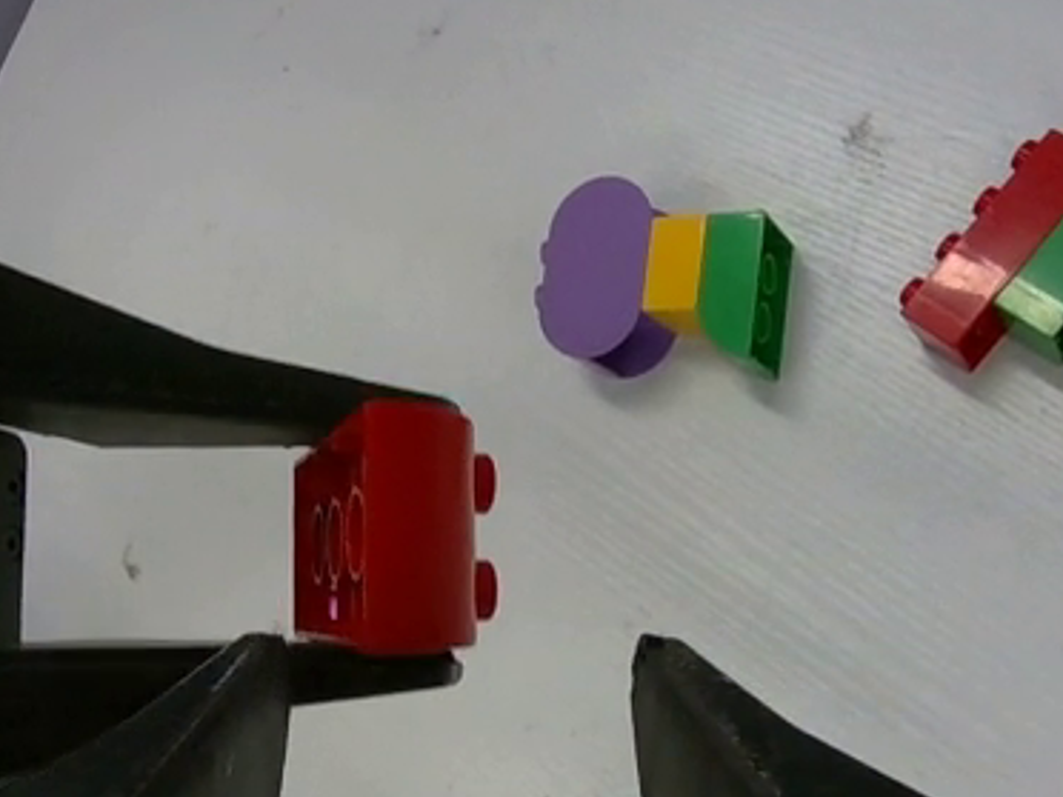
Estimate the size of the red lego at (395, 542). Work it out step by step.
True size ≈ 3.3 cm
Endpoints: (395, 401), (395, 652)
Apparent size = 652 - 401 = 251 px
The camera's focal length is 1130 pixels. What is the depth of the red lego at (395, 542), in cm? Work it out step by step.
Distance from the camera = focal length × true size / apparent size = 1130 × 3.3 / 251 = 14.9 cm
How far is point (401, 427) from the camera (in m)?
0.146
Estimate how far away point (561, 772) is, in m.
0.391
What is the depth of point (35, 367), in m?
0.146
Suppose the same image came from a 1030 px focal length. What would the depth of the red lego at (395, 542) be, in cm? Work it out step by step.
Distance from the camera = focal length × true size / apparent size = 1030 × 3.3 / 251 = 13.5 cm
